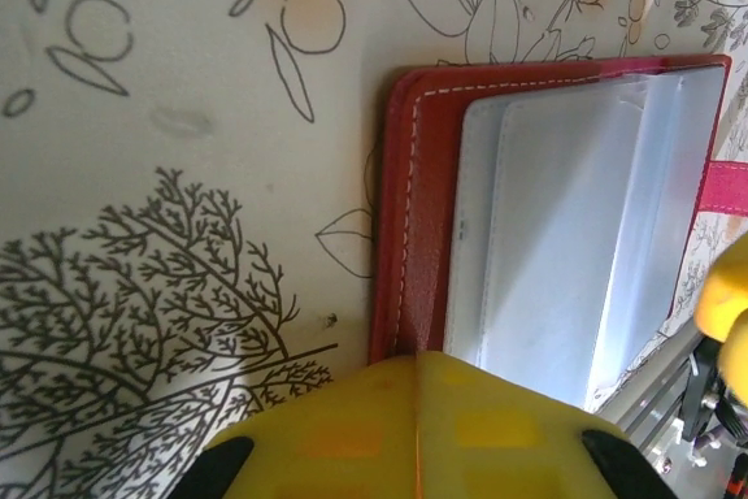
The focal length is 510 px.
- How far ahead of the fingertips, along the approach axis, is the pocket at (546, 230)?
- Along where the gripper points, the separation between its tips and the pocket at (546, 230) is 25 mm.
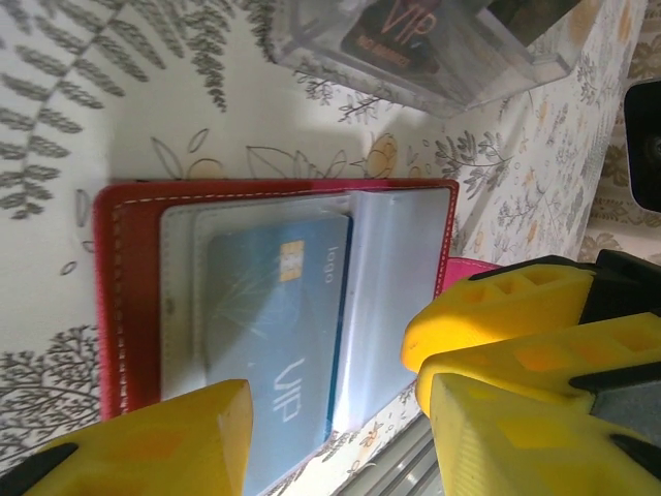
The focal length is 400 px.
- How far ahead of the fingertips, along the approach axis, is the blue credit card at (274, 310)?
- Along where the gripper points, the separation between its tips and the blue credit card at (274, 310) is 22 mm.
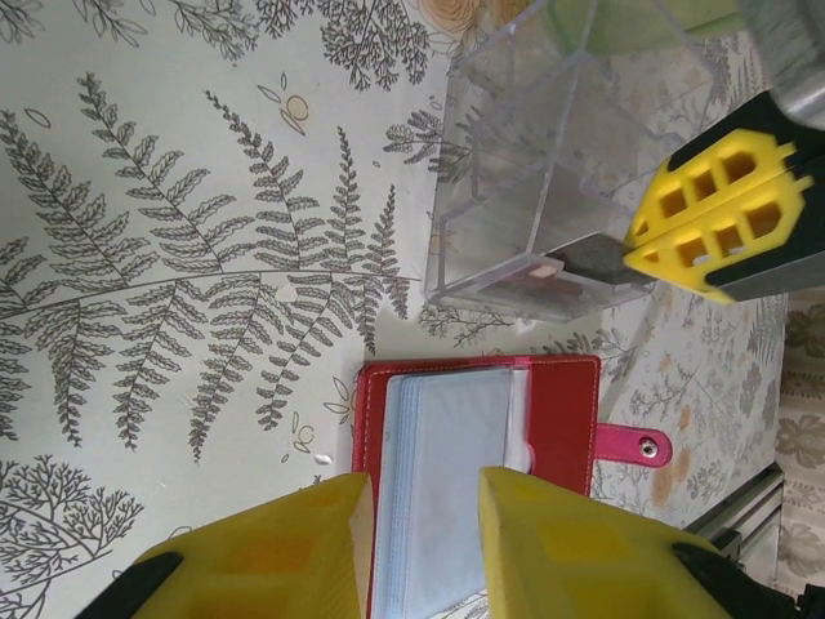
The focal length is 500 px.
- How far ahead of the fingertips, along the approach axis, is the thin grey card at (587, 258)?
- Along where the gripper points, the separation between its tips and the thin grey card at (587, 258) is 103 mm.
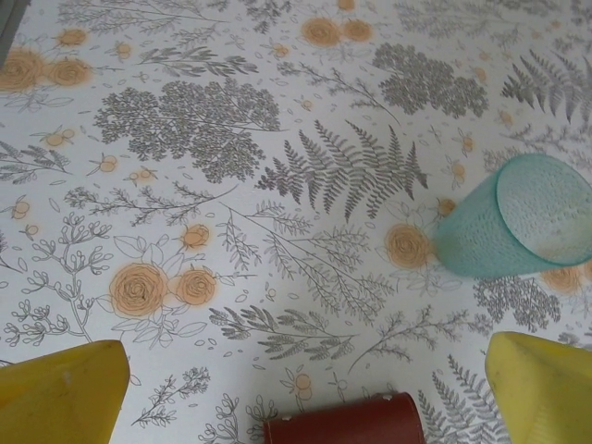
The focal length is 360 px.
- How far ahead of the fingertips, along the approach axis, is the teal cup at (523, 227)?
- Along where the gripper points, the separation between its tips and the teal cup at (523, 227) is 172 mm.
